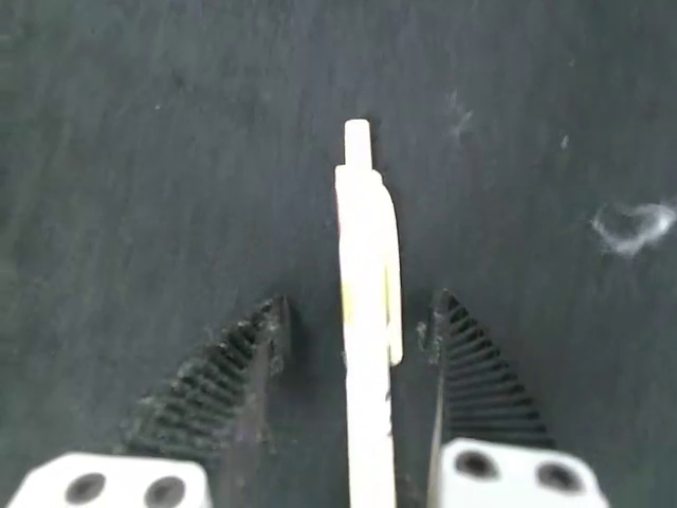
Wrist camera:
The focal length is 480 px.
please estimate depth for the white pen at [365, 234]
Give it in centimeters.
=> About 13.1 cm from the camera.
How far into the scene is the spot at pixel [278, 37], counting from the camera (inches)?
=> The spot at pixel [278, 37] sits about 5.0 in away.
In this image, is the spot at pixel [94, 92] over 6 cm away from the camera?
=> Yep
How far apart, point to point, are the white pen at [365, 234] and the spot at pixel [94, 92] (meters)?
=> Estimated: 0.081 m.
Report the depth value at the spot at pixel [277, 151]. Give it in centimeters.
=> 13.0 cm from the camera.
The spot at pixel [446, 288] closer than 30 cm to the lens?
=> Yep
